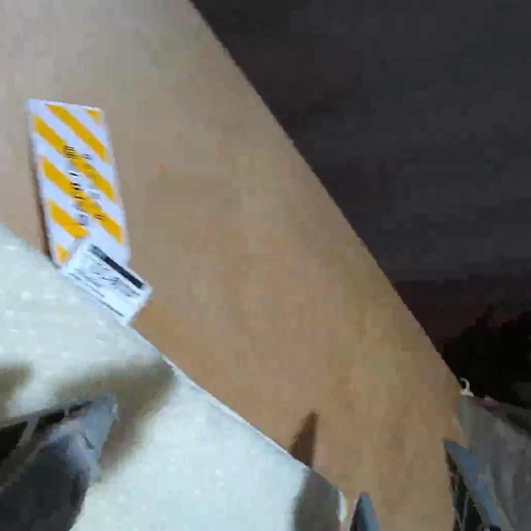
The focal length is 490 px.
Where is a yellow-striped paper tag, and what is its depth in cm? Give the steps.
Pixel: (81, 201)
Edges: (38, 188), (117, 175)
Span in pixels = √((117 − 38)² + (188 − 175)²) = 80 px
Real span ≈ 3.5 cm
Distance = focal length × real span ÷ span in pixels = 490 × 3.5 ÷ 80 = 21.4 cm
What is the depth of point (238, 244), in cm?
28.2
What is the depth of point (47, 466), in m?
0.082
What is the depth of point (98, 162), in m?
0.214
